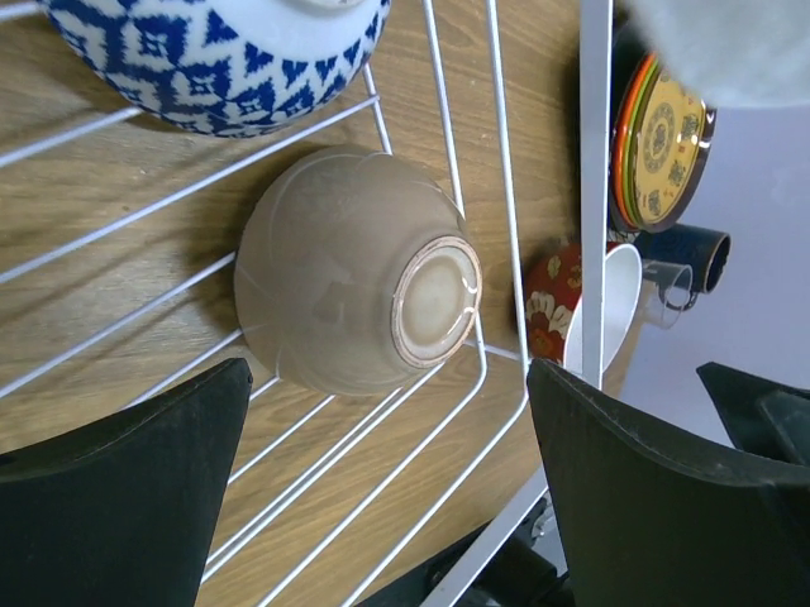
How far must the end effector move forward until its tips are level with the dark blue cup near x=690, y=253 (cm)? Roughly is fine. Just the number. 27
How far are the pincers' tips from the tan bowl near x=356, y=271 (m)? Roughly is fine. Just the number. 0.04
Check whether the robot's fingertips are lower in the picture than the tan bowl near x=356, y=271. yes
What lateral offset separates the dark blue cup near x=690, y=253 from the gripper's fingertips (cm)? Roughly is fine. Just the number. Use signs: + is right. +28
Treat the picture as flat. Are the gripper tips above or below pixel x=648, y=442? above
